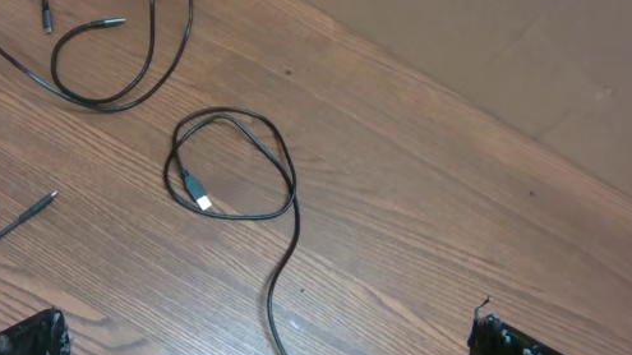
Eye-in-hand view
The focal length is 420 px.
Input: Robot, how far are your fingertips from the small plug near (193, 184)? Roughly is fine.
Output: 37 cm
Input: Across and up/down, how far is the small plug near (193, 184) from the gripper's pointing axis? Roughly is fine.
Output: 9 cm left; 12 cm down
